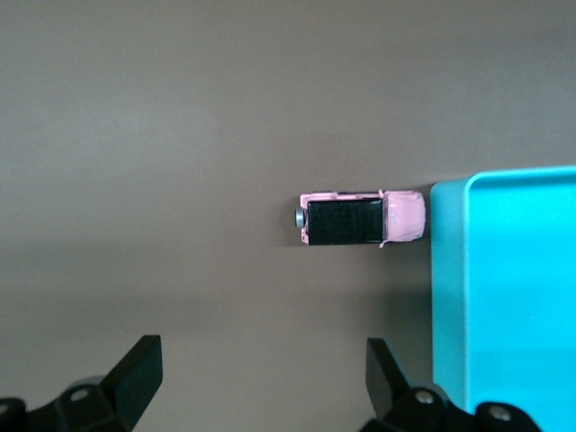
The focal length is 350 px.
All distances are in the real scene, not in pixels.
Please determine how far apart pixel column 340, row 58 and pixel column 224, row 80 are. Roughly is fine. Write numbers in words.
Ninety-one millimetres.

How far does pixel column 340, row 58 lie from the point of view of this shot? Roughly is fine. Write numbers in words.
Two hundred sixty-five millimetres.

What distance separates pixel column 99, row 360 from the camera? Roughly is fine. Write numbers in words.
Three hundred nineteen millimetres.

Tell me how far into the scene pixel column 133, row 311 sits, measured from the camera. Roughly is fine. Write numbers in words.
Three hundred ten millimetres.

